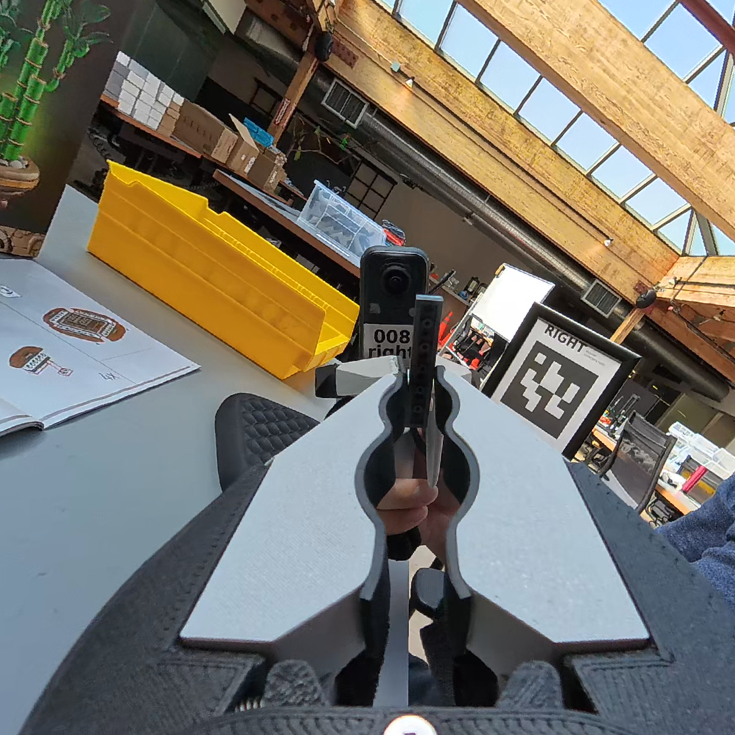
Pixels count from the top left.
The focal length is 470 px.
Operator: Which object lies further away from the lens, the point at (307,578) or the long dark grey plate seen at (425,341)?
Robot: The long dark grey plate seen at (425,341)
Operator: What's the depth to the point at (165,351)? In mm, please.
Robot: 482 mm
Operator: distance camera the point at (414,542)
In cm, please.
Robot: 28 cm
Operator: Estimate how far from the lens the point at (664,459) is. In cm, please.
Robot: 212 cm
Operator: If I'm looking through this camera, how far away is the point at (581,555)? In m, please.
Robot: 0.07 m
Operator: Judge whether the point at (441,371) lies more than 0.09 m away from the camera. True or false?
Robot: True
